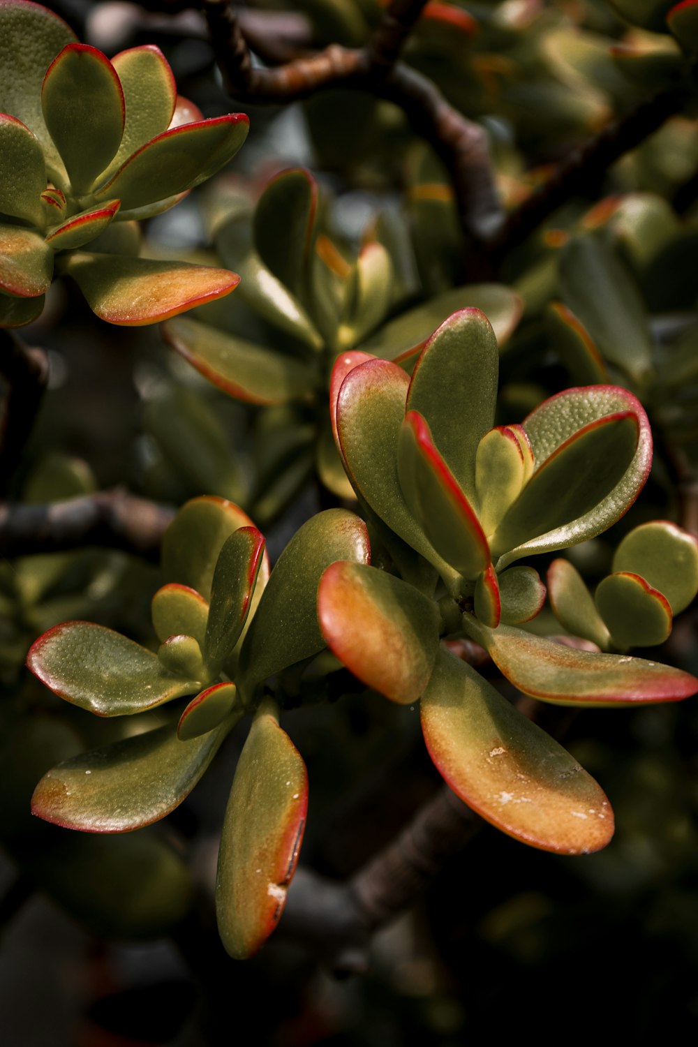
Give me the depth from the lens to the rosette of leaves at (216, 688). I'd estimate 24.3 cm.
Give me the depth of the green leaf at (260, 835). I'd estimate 23.3 cm.
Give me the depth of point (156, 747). I'd estimate 26.3 cm.
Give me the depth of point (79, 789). I'd estimate 25.3 cm.
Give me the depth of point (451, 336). I'd estimate 25.0 cm.
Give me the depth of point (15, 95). I'd estimate 27.6 cm.
